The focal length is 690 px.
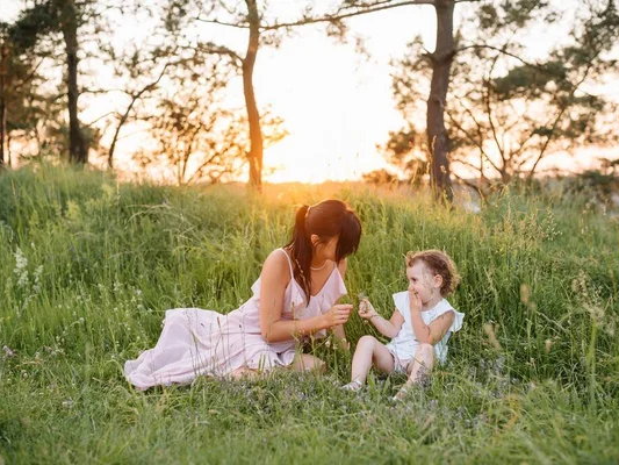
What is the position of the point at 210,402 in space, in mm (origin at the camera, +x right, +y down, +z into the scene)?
(-539, 929, 3742)

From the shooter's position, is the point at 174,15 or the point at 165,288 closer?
the point at 165,288

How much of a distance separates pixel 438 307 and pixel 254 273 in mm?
1845

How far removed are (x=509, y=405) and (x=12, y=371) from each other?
120 inches

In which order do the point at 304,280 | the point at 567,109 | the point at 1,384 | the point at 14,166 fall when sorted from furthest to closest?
the point at 567,109, the point at 14,166, the point at 304,280, the point at 1,384

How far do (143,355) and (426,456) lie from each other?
227 centimetres

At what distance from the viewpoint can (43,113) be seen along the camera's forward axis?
81.2 feet

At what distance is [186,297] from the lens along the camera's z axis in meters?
5.40

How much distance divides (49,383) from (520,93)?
20.7 m

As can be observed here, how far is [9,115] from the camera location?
24.3m

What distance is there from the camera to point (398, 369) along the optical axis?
4.24 m

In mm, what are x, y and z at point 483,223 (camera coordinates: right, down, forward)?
(1431, -71, 5630)

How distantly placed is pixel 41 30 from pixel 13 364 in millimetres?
13174

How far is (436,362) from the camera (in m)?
4.10

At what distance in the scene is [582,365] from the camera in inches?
154

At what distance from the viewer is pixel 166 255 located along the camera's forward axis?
6.29 meters

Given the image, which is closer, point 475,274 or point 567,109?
point 475,274

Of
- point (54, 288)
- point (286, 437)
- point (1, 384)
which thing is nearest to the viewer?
point (286, 437)

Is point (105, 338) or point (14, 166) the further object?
point (14, 166)

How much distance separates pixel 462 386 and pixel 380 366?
0.71 meters

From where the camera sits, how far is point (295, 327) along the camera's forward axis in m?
4.02

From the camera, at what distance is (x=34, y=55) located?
740 inches

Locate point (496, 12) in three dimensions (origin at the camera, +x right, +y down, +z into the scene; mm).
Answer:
(4454, -5243, 16332)
